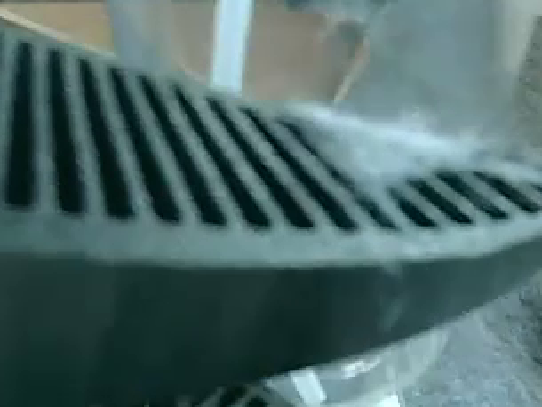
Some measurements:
Would you say pixel (523, 349) sits under 10 cm away from the camera?

no

how far away is pixel (528, 361) from the camera in this shot

About 27.3 cm.

In terms of depth, which comes first from the camera: pixel (468, 383) or pixel (532, 52)?

Looks like pixel (468, 383).

is pixel (500, 361) closer than 18 cm to the camera

no

What's the length of the vector from pixel (464, 406) to pixel (500, 361)?

Just about 2.5 cm.

Pixel (532, 52) and pixel (468, 383): distance?

Best guess: 23.0 cm.

Report the depth value at pixel (464, 406).

Around 25.4 cm.

How far apart, point to point, are pixel (523, 349) and pixel (528, 361)?

Estimated: 0.5 cm.

